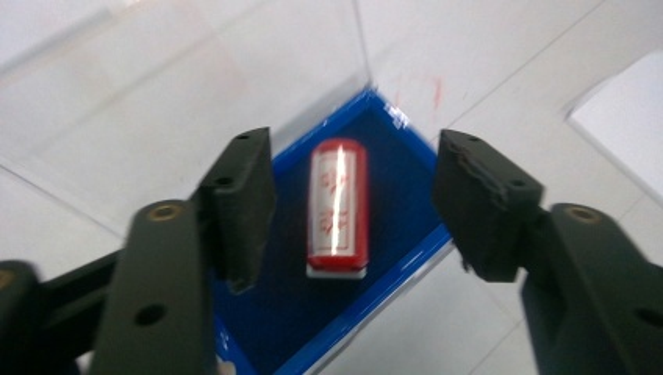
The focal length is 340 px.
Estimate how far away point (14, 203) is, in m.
0.17
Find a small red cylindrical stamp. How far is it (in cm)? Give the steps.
Pixel: (336, 236)
Edges: (337, 139), (337, 277)
Span in the image = 277 - 139 = 138 px
True span ≈ 5.6 cm
Depth = focal length * true span / span in the image = 340 * 5.6 / 138 = 13.8 cm
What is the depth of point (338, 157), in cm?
14.0
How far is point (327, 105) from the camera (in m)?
0.19
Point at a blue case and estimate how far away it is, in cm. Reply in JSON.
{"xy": [288, 321], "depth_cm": 14.4}
